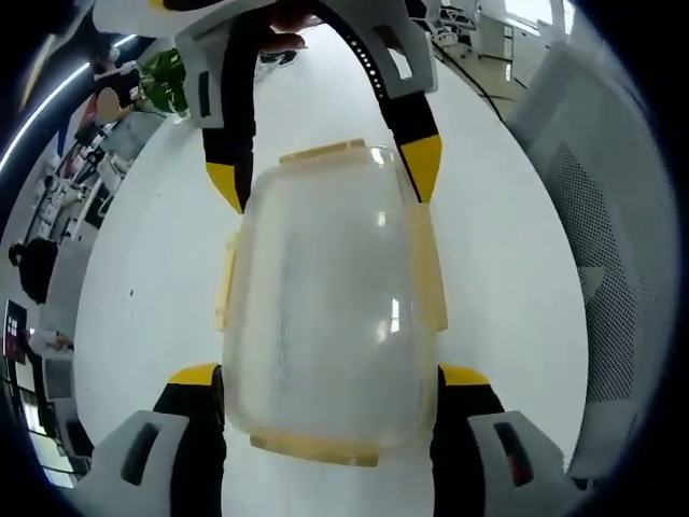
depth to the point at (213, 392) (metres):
0.071
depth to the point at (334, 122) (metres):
0.272
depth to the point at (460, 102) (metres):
0.234
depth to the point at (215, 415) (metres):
0.059
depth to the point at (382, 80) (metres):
0.078
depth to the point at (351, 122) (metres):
0.262
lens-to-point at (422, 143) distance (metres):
0.098
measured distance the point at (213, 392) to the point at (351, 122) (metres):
0.312
